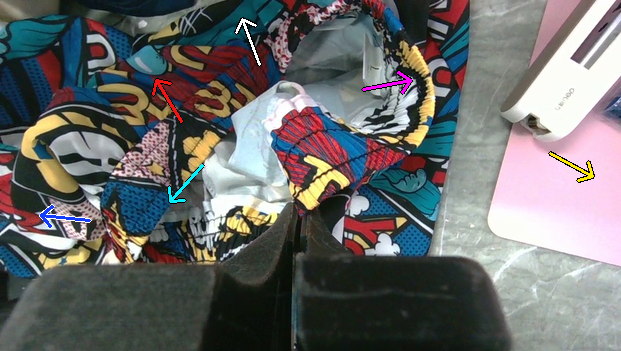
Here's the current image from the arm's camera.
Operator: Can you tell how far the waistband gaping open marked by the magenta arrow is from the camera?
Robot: Somewhere near 16.5cm.
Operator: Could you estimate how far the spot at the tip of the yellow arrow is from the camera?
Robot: The camera is 21.2cm from the spot at the tip of the yellow arrow.
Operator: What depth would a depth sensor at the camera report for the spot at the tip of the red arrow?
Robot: About 22.5cm from the camera.
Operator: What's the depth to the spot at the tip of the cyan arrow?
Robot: It's 21.1cm away.
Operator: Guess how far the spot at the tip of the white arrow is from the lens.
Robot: Estimated at 22.1cm.
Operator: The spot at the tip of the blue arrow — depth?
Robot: Its depth is about 22.8cm.
